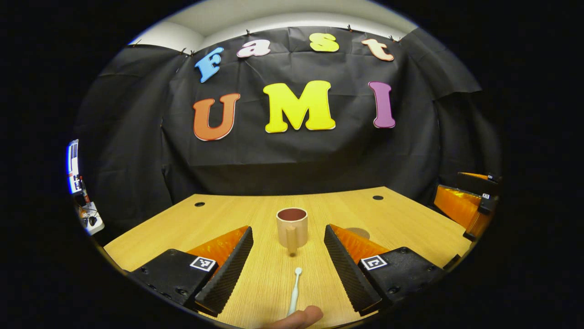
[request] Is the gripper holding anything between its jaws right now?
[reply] No, nothing yet
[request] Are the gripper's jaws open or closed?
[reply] Open
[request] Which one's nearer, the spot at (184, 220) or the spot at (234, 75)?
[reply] the spot at (184, 220)
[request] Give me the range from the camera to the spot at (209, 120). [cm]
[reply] 64.1cm
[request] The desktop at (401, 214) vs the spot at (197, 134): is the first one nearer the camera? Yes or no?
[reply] yes
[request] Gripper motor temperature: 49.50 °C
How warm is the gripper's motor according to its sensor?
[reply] The gripper motor reads 49.50 °C.
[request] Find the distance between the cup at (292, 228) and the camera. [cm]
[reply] 26.2cm
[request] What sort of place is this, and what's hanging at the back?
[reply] It's an indoor workspace with a black curtain behind it, decorated with colourful letters.
